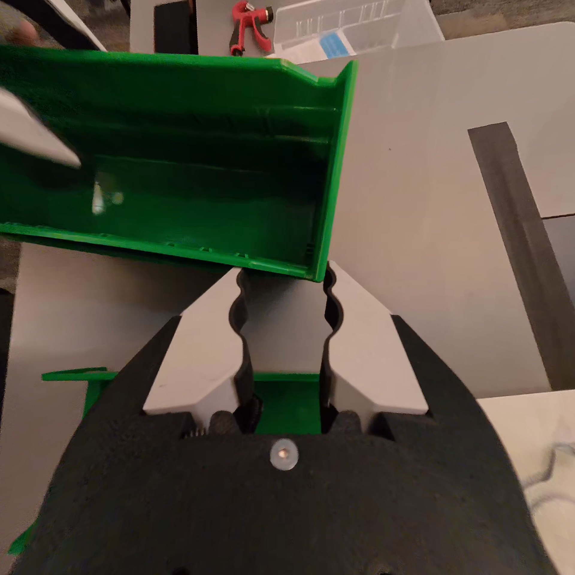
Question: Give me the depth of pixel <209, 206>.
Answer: ~8.7 in

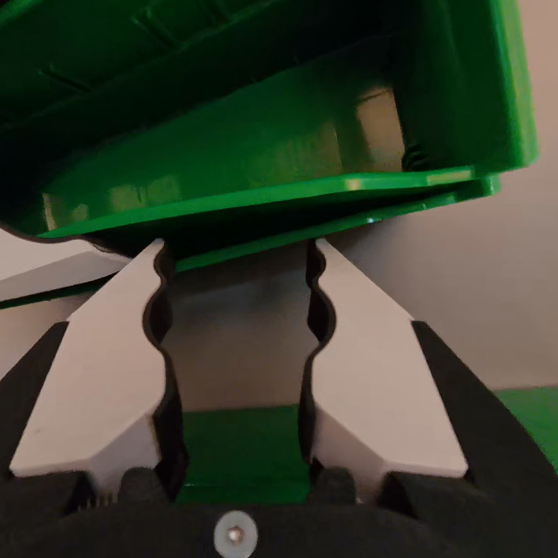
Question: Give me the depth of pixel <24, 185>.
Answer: ~9.4 in

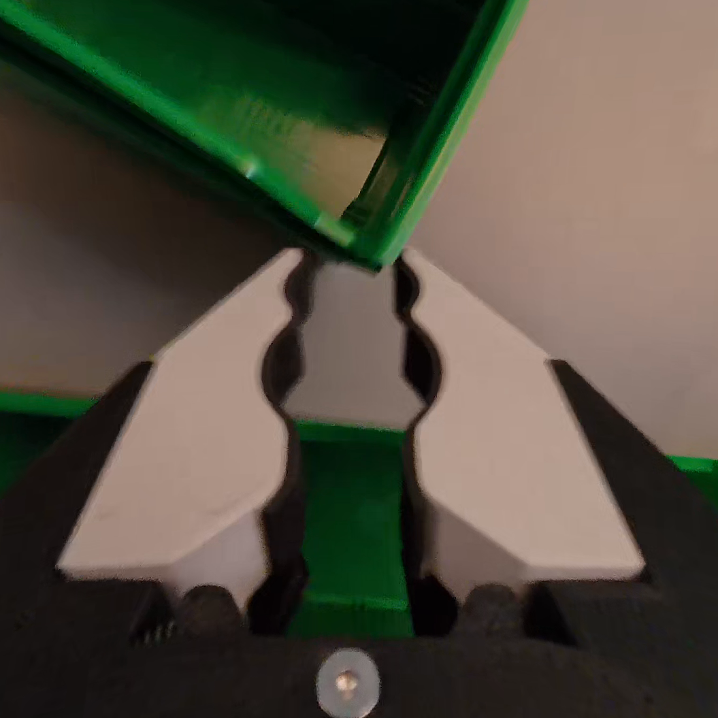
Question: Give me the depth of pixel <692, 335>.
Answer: ~10.0 in

